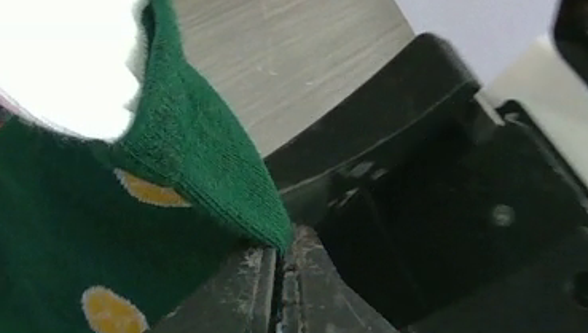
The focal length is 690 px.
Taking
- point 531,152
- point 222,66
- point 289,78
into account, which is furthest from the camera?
point 289,78

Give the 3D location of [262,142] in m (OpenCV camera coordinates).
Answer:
(-0.031, -0.024, 0.669)

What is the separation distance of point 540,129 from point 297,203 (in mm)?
69

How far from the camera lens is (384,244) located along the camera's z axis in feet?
0.646

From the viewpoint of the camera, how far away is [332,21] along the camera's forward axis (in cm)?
81.0

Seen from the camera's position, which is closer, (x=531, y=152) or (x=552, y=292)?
(x=552, y=292)

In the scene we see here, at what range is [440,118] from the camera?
0.610ft

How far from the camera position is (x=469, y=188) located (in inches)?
7.29

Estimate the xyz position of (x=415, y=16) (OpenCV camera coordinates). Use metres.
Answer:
(0.163, -0.202, 0.922)

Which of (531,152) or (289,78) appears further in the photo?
(289,78)

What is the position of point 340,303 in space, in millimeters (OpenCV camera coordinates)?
(6, 19, 94)

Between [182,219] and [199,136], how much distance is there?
0.022 metres

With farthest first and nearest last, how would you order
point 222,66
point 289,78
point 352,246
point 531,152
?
point 289,78, point 222,66, point 352,246, point 531,152

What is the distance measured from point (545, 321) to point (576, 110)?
5.9 cm

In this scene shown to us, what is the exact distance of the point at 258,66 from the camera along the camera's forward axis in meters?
0.703

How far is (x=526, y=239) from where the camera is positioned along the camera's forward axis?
174 millimetres

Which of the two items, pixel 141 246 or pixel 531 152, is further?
pixel 531 152

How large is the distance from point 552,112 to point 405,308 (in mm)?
66

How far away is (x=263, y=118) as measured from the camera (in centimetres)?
68.1

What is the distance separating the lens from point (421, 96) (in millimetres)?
182

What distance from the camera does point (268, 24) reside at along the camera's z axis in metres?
0.736

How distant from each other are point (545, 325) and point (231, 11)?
597 millimetres

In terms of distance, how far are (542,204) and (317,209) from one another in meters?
0.059
